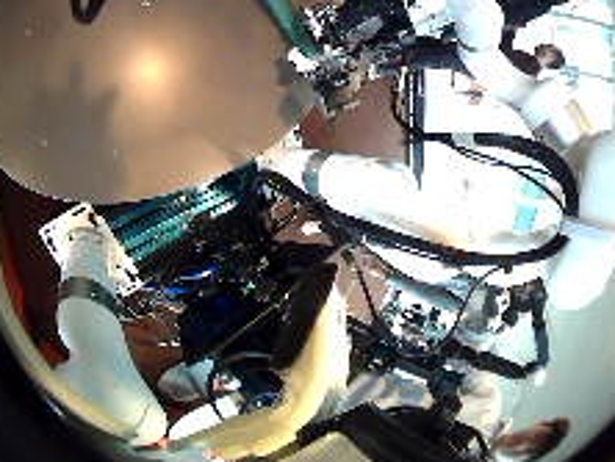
Say the depth of the spot at (361,170).
Options: 33 cm | 23 cm | 11 cm | 16 cm
Answer: 33 cm
I'm wondering how far the spot at (347,9) is from the spot at (245,37).
Options: 2 cm | 17 cm | 4 cm | 9 cm
Answer: 17 cm
depth of the spot at (272,12) relative to the spot at (400,20), how much more
Options: 5 cm | 3 cm
Answer: 5 cm
Give the depth of the spot at (245,37) relative to the camera.
Options: 23 cm | 13 cm
Answer: 23 cm
What's the spatial distance between the spot at (170,172) and the spot at (272,12)?
Options: 32 cm | 47 cm | 68 cm | 99 cm
Answer: 32 cm
